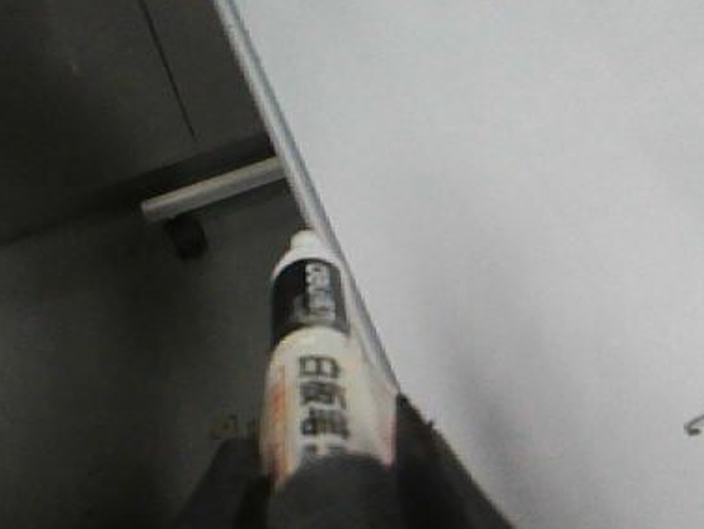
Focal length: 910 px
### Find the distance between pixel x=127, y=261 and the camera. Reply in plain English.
Looks like 1.227 m.

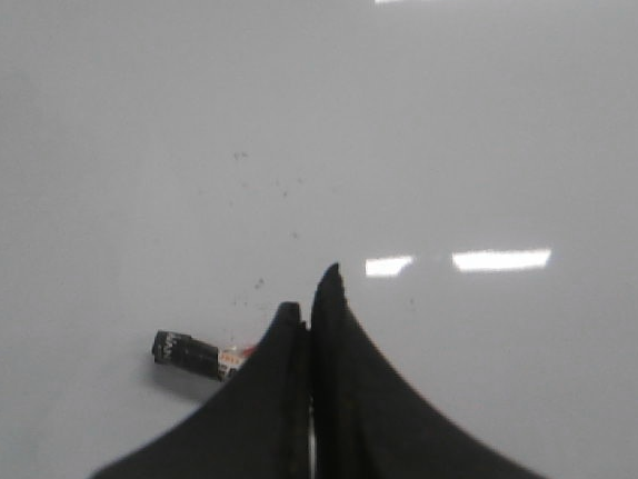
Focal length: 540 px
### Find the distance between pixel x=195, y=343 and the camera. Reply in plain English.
Looks like 0.345 m.

